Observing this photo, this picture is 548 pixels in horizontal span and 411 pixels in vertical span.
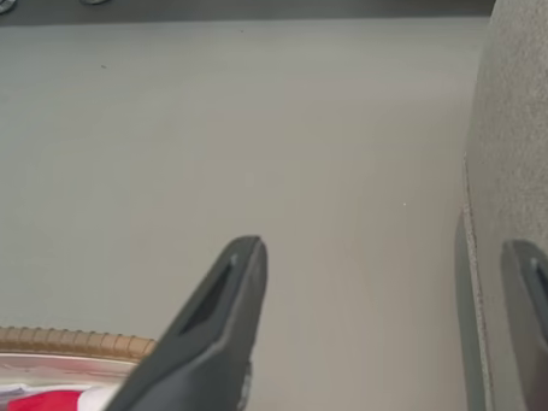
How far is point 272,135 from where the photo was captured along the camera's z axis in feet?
1.773

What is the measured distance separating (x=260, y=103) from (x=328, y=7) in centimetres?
15.0

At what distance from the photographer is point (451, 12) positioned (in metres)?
0.600

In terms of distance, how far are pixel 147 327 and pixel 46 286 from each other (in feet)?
0.308

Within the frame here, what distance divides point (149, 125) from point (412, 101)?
0.245 meters

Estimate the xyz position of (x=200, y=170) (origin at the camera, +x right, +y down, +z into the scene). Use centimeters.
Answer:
(-6.2, -3.0, 52.9)

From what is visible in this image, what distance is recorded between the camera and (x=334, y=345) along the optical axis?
420mm

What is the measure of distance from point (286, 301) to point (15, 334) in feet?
0.661

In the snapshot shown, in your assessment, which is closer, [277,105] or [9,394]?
[9,394]

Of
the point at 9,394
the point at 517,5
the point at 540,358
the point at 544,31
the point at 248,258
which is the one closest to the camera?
the point at 540,358

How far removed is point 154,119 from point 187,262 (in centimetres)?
16.0

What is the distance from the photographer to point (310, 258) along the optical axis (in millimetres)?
463

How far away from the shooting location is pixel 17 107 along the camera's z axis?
1.989ft

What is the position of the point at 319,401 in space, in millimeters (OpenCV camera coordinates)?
(32, 134, 399)

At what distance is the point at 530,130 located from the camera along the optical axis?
202 millimetres

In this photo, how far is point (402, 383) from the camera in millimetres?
396

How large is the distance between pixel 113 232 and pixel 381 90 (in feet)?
0.886

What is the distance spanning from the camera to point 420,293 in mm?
431

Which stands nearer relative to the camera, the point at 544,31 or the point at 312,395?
the point at 544,31

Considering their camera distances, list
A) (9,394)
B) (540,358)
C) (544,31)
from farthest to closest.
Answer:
(9,394) → (544,31) → (540,358)

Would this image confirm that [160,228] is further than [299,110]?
No

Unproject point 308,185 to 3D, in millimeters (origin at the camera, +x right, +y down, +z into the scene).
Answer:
(31, -17, 503)

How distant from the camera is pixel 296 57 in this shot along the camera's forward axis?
59.4cm
